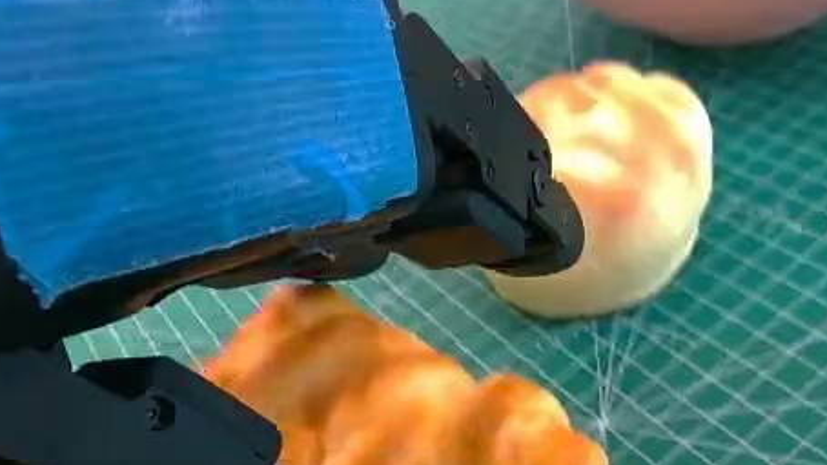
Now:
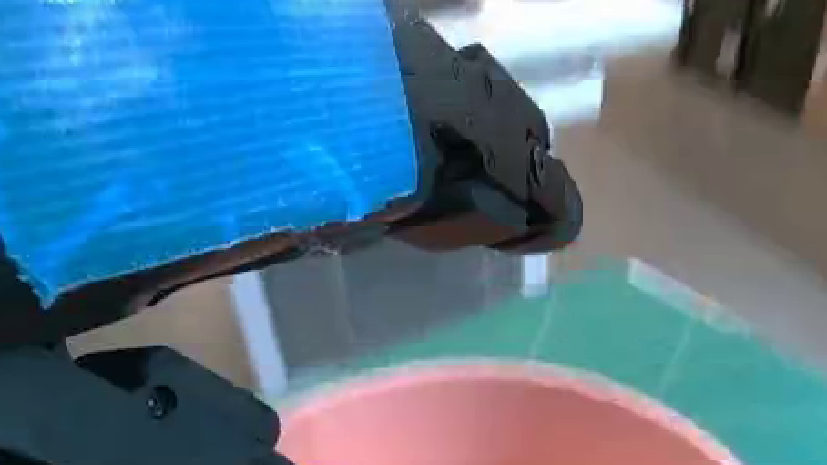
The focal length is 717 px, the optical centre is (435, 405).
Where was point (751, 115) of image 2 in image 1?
out of view
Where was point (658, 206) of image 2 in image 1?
out of view
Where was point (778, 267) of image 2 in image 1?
out of view
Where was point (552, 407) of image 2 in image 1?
out of view
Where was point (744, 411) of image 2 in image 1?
out of view
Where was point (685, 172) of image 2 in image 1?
out of view
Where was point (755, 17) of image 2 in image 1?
out of view
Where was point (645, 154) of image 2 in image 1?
out of view
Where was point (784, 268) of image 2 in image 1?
out of view
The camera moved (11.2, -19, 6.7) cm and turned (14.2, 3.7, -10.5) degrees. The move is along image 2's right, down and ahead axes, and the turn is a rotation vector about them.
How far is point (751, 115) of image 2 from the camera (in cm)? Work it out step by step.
Match in image 1: out of view, so can't triangulate
Estimated depth ≈ 251.5 cm
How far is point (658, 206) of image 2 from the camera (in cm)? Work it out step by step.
Match in image 1: out of view, so can't triangulate
Estimated depth ≈ 204.2 cm
